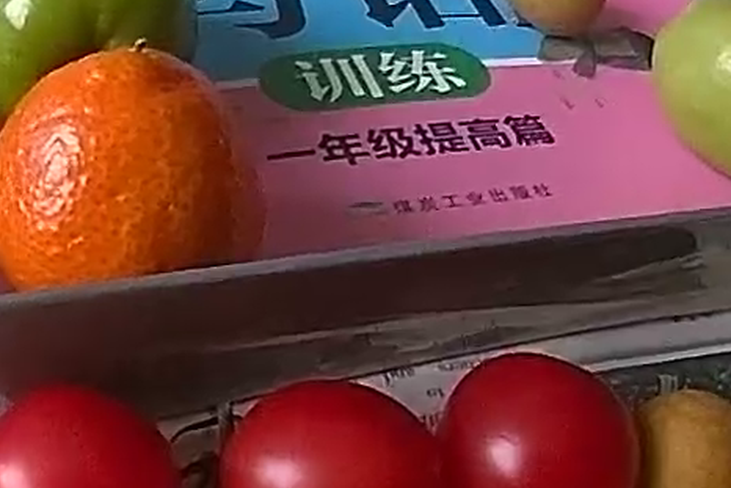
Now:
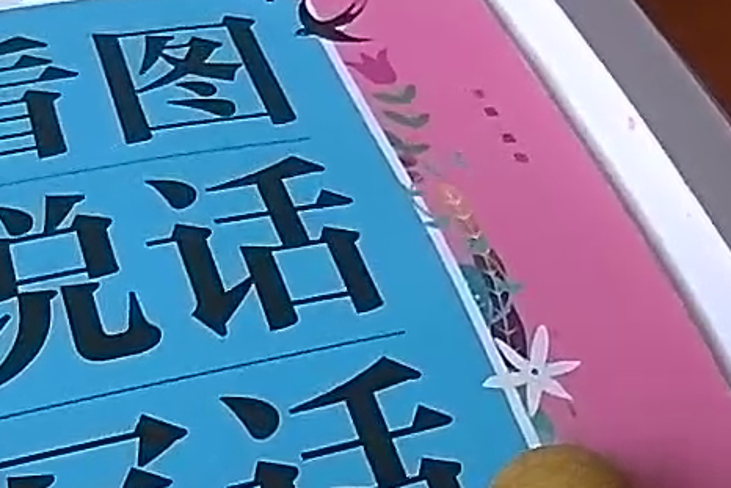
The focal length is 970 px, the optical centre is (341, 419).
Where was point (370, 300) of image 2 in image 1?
out of view
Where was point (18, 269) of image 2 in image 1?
out of view
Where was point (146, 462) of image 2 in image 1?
out of view
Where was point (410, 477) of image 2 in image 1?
out of view
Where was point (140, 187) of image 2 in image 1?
out of view
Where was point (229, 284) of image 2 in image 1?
out of view
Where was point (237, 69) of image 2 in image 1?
out of view
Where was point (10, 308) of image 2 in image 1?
out of view
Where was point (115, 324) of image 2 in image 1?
out of view
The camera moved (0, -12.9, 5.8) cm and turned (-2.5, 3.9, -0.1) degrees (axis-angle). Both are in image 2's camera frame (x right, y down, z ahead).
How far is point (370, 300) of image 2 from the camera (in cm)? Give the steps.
Match in image 1: out of view, so can't triangulate
Depth by eye ≈ 17.8 cm
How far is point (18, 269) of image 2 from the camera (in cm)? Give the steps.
Match in image 1: out of view, so can't triangulate
Depth by eye ≈ 16.6 cm
